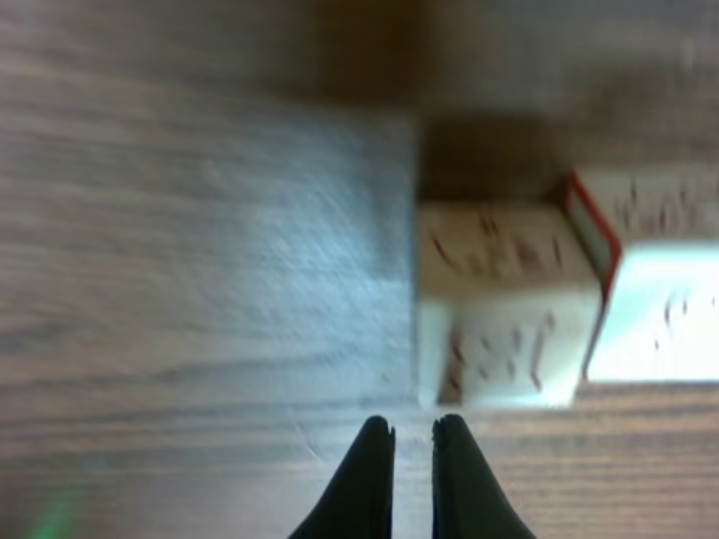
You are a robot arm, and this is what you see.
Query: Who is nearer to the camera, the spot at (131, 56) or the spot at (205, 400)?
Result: spot at (131, 56)
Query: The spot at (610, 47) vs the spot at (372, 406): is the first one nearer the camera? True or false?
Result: True
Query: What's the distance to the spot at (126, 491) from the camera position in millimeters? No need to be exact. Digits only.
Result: 174
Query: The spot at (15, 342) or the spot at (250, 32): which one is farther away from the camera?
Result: spot at (15, 342)
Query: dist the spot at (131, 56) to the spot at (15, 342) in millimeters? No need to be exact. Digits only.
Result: 87
